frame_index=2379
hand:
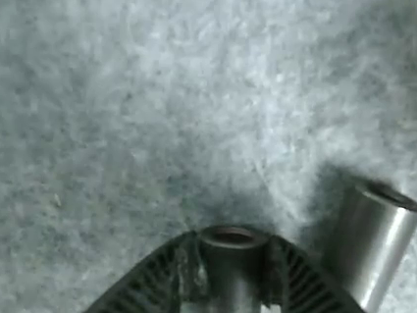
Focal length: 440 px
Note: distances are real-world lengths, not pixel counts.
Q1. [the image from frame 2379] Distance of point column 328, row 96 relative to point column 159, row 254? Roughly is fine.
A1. About 6 cm

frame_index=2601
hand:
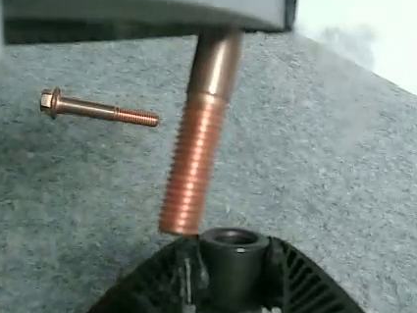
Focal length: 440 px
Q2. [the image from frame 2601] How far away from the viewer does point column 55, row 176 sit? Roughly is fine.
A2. About 27 cm

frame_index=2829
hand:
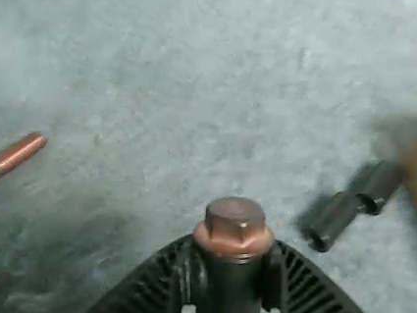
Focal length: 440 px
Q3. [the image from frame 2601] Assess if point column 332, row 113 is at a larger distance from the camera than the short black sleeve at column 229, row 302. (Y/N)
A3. Y

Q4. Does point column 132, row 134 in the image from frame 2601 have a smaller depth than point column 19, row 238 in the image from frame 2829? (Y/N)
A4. N

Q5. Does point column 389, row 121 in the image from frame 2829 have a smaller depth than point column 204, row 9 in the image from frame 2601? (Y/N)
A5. N

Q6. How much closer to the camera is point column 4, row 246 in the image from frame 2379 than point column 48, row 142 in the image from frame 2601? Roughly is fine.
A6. 15 cm

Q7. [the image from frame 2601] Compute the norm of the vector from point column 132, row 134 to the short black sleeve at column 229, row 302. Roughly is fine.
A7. About 21 cm

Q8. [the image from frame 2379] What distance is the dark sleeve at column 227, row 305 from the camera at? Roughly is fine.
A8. About 11 cm

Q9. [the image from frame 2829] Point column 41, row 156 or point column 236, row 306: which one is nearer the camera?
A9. Point column 236, row 306

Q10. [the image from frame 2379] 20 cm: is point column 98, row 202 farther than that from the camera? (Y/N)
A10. N

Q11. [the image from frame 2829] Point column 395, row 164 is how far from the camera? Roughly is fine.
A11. About 28 cm

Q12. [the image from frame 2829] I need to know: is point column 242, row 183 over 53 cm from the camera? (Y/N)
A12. N

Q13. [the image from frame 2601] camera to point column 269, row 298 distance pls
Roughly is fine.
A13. About 11 cm

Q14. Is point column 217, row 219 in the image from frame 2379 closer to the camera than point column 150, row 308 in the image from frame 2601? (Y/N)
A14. N

